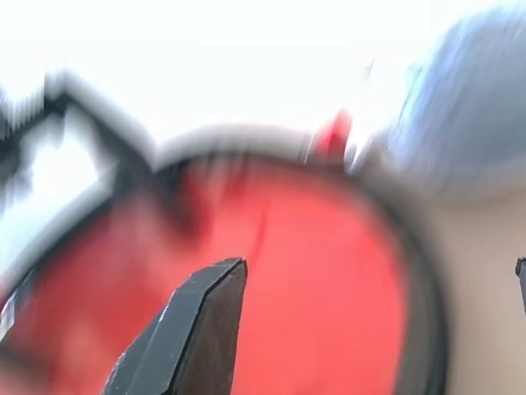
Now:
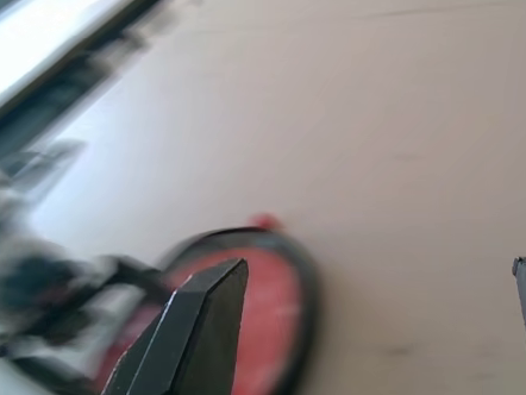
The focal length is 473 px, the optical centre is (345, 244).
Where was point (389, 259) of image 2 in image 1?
out of view
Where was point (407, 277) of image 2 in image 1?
out of view
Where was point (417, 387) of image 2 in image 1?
out of view
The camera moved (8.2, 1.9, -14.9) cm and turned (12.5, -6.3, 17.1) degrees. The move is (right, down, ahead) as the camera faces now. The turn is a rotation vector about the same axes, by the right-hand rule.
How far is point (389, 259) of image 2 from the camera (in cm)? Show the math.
Match in image 1: out of view, so can't triangulate
Depth ≈ 32.3 cm
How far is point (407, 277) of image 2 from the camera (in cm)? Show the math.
Match in image 1: out of view, so can't triangulate
Depth ≈ 30.7 cm
